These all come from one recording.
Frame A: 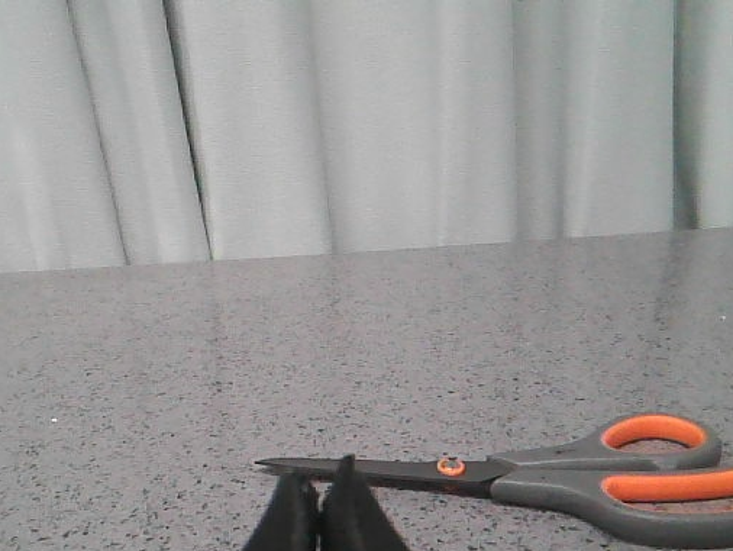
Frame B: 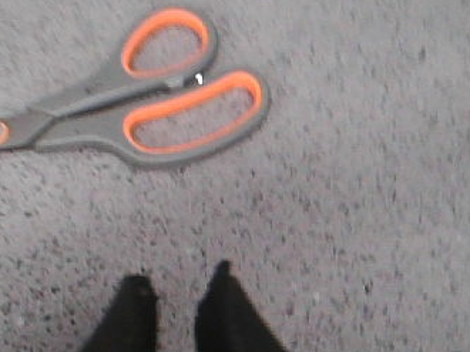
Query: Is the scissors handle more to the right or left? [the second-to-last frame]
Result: right
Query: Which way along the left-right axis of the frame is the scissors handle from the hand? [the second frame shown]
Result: left
